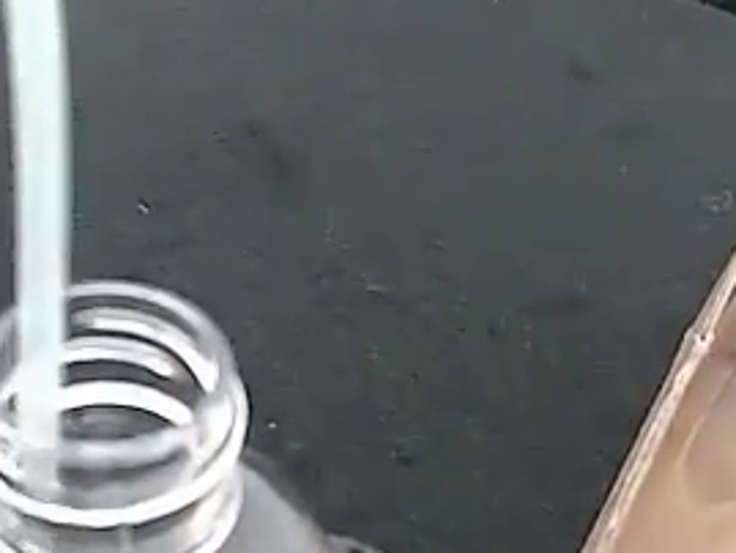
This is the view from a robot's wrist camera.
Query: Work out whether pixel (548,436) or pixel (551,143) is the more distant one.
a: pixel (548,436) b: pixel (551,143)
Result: b: pixel (551,143)
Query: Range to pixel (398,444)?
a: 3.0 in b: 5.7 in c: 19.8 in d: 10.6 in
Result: d: 10.6 in
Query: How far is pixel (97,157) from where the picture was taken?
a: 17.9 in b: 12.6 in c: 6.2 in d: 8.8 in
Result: b: 12.6 in
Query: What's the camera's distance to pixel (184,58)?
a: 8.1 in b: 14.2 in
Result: b: 14.2 in
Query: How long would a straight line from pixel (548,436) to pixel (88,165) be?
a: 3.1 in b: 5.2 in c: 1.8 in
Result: b: 5.2 in
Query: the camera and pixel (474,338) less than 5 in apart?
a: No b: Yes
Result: a: No
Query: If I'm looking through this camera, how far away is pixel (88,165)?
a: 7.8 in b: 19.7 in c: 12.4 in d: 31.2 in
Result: c: 12.4 in
